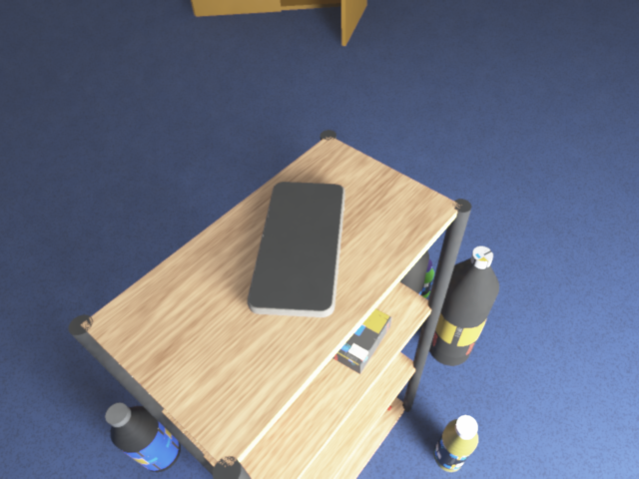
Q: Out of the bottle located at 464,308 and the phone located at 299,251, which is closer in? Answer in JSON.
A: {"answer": "phone"}
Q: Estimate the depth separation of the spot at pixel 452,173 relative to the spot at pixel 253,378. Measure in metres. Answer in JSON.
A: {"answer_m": 0.911}
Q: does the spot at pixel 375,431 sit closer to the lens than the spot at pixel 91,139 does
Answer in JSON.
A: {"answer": true}
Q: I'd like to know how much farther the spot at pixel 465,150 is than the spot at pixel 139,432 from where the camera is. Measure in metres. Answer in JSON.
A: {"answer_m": 0.595}
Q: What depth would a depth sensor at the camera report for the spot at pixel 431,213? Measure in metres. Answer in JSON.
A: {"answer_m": 0.429}
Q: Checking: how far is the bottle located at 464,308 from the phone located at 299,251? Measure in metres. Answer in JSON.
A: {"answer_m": 0.438}
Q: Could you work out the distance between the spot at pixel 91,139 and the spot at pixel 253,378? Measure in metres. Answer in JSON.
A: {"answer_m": 1.292}
